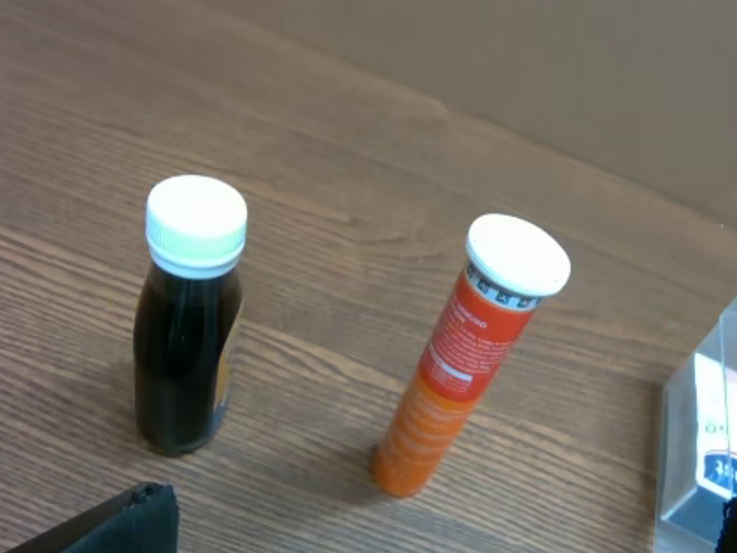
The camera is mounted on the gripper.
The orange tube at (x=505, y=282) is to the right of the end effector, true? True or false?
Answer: True.
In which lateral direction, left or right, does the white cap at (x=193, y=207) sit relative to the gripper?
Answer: left
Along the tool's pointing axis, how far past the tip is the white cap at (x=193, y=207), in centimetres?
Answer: 10
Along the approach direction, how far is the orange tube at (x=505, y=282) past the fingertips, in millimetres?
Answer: 78
